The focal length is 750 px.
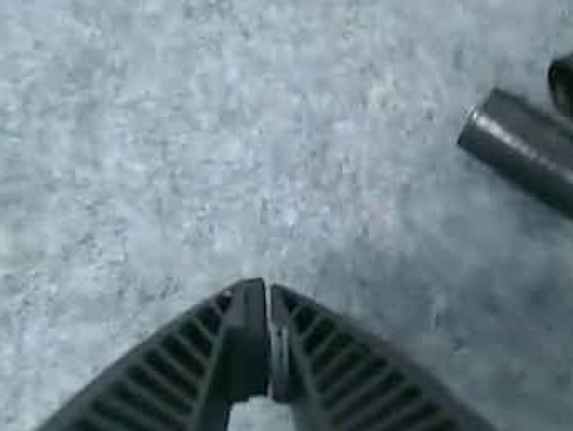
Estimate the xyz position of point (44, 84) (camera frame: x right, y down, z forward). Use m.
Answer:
(-0.064, -0.035, 0.200)

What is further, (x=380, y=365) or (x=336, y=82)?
(x=336, y=82)

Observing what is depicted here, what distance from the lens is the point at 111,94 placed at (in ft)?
0.65

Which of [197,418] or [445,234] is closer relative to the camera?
[197,418]

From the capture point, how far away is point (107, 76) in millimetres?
200

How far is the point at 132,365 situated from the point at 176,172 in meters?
0.09

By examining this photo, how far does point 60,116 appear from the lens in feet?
0.65

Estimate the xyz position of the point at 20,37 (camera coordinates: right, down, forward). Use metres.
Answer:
(-0.072, -0.048, 0.205)

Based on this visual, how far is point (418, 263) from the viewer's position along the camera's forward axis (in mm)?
181

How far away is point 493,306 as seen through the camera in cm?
17.7

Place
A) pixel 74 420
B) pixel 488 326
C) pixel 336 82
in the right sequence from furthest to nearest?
pixel 336 82 → pixel 488 326 → pixel 74 420

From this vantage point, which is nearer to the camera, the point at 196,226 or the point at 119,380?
the point at 119,380

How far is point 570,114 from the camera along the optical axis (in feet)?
0.62

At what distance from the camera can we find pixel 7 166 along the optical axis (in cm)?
19.4

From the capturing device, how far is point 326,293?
0.18 metres

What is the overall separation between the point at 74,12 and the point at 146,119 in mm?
39

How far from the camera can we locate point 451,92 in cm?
19.5

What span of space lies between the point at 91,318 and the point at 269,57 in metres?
0.08

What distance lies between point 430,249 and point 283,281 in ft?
0.12

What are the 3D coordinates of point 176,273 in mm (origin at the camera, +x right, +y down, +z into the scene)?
(-26, 14, 183)

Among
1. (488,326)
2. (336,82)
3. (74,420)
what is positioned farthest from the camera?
(336,82)

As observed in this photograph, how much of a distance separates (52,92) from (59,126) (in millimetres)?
10

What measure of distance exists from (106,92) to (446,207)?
9.3cm
